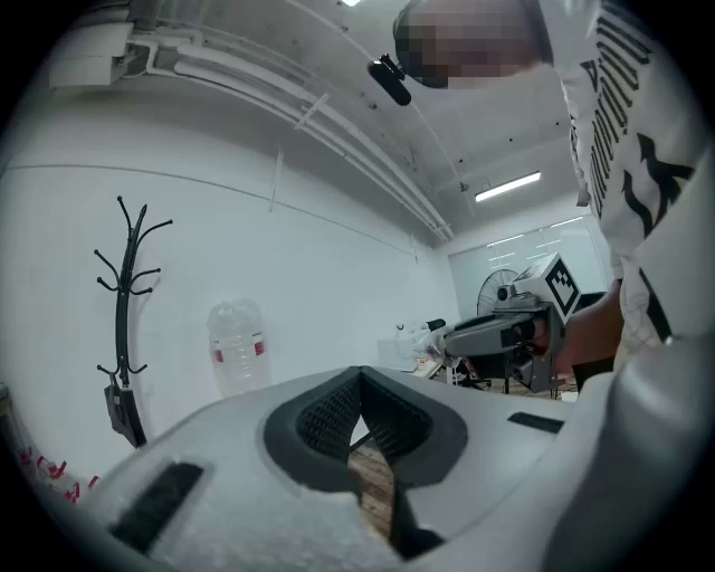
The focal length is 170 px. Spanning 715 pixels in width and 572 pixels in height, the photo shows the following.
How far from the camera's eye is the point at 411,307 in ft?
7.444

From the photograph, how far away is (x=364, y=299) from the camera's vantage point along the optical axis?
166.1 cm

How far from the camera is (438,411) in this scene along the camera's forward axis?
5.2 centimetres

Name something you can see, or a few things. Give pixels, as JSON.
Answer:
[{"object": "black coat stand", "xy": [123, 314]}]

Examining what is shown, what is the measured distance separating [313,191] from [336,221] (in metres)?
0.372

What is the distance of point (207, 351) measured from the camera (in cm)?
68.8

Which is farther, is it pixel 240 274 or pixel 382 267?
pixel 382 267

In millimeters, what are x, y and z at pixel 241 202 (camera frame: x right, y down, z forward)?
(-820, -588, 980)

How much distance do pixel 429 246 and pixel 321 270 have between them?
9.230ft

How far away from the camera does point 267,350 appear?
30.83 inches

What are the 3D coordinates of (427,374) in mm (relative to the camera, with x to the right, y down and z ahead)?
(493, 638, 1076)

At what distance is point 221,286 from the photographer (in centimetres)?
82.6

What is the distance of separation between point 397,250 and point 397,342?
146.2 cm

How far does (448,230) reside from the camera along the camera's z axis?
9.965 ft

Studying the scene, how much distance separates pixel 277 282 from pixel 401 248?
73.64 inches

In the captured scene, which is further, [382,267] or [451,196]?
[451,196]

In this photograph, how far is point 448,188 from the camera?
289.7cm

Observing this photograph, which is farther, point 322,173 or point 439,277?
point 439,277
